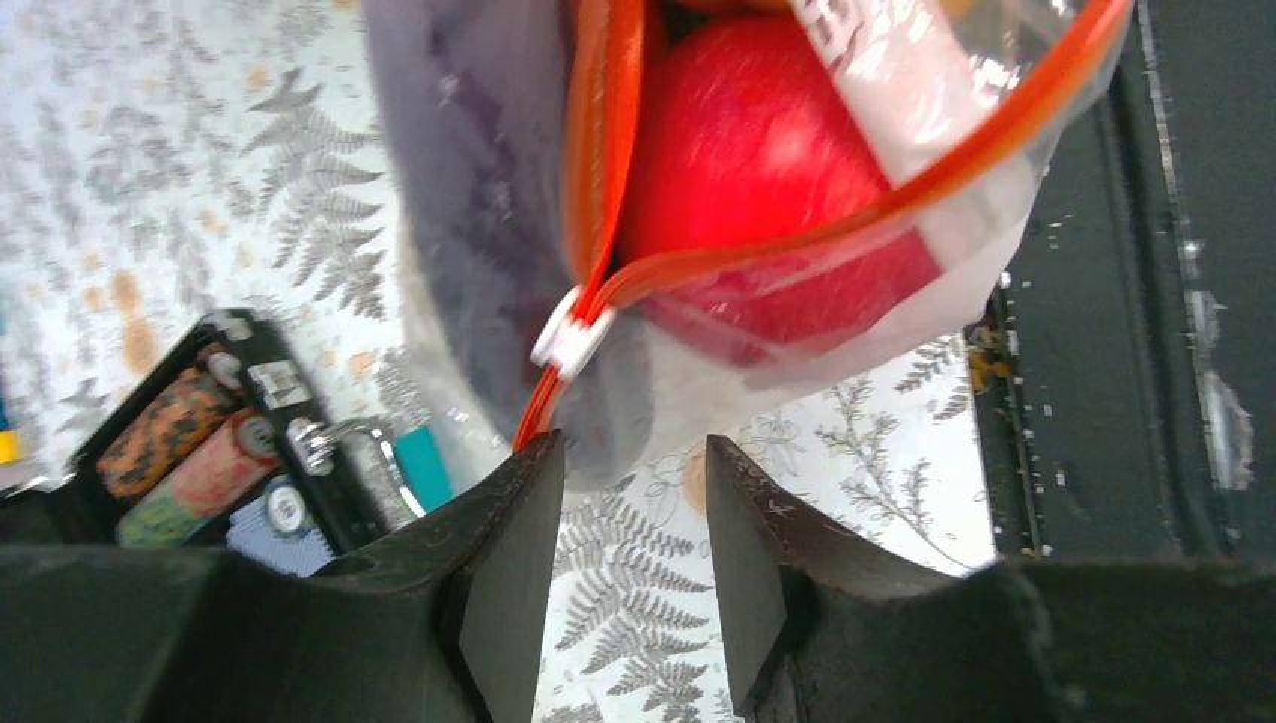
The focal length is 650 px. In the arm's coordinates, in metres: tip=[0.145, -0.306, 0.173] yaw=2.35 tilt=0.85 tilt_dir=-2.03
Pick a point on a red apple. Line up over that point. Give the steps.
Red apple: at (756, 166)
Where the gripper would land: (759, 380)
Offset right in the image ~ 0.033 m
Offset up in the image ~ 0.056 m
Image right, in the arm's axes = (cos(yaw), sin(yaw)) = (cos(2.35), sin(2.35)) = (-0.703, 0.711)
Image up, in the arm's axes = (-sin(yaw), cos(yaw)) = (-0.711, -0.703)
Move = offset right * image right + offset up * image up = 0.033 * (-0.703, 0.711) + 0.056 * (-0.711, -0.703) = (-0.063, -0.016) m
New position = tip + move = (0.145, -0.306) + (-0.063, -0.016) = (0.082, -0.322) m
Distance to move = sqrt((-0.063)**2 + (-0.016)**2) = 0.065 m
Already lined up (within 0.02 m)? 0.065 >= 0.02, so no
